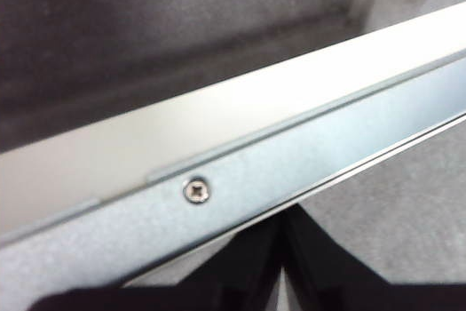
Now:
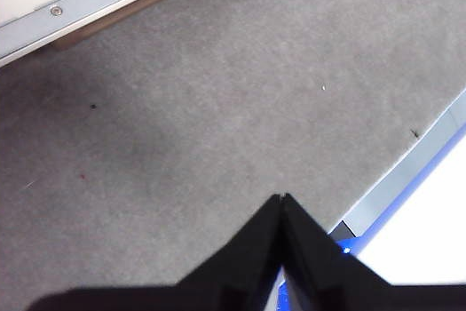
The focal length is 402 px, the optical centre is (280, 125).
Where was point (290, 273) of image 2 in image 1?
on the gripper
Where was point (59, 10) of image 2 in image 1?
[211, 200]
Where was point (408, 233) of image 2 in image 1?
out of view
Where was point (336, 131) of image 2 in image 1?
out of view
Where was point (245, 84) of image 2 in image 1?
out of view
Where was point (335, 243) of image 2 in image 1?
on the gripper
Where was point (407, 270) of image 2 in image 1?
out of view
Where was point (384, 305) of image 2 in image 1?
on the gripper
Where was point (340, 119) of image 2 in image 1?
out of view
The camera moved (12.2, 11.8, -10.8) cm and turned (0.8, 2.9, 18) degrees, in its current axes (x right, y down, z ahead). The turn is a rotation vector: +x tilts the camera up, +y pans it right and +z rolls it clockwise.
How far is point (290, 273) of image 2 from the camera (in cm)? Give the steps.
In image 1: it moves with the camera, so can't triangulate
Depth by eye ≈ 10.5 cm
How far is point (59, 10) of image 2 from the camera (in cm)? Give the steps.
In image 1: (211, 200)
Lens distortion: small
With the camera's turn undone = (211, 200) rotated by (-0.8, -2.9, -18) degrees = (218, 227)
Parallax in y = 227 - 10 = 217 px
Pixels from centre = 227 - 125 = 102 px
Depth = (focal length × move down - pixels from centre × move ahead) / parallax = (402 × 11.8 - 102 × (-10.8)) / 217 = (4743.6 - (-1101.6)) / 217 = 5845.2 / 217 = 26.9 cm
